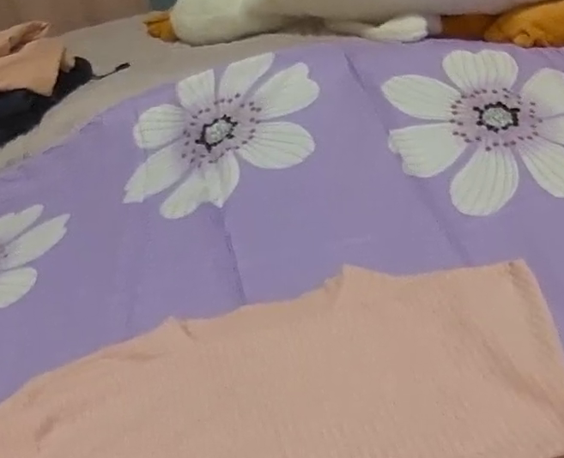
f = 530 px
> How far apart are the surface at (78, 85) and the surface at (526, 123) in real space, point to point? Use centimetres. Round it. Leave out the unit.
63
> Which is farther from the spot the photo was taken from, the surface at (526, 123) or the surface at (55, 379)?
surface at (526, 123)
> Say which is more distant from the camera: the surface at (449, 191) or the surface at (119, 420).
surface at (449, 191)
